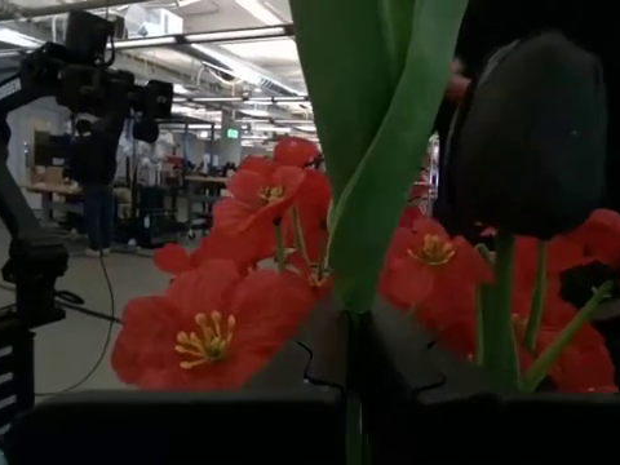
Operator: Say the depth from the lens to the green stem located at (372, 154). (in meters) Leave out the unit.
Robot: 0.080
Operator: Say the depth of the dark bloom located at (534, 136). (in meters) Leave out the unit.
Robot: 0.089
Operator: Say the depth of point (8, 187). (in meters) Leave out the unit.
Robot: 0.789
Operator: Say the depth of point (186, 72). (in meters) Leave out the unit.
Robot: 5.202
